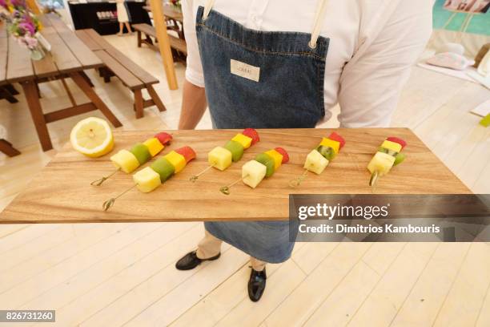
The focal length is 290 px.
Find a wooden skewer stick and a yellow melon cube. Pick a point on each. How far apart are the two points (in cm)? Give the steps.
Wooden skewer stick: at (113, 199), depth ≈ 37.2 cm
Yellow melon cube: at (125, 161), depth ≈ 40.7 cm
Offset in the image plane ≈ 5.0 cm
Depth offset = 40.7 − 37.2 = 3.5 cm
Total distance = √(offset in the image plane² + depth offset²) = √(5.0² + 3.5²) = 6.1 cm
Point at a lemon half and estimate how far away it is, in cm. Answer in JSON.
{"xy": [92, 137], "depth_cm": 44.1}
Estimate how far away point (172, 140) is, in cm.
47.1
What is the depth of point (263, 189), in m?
0.394
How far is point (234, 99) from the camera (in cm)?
49.2
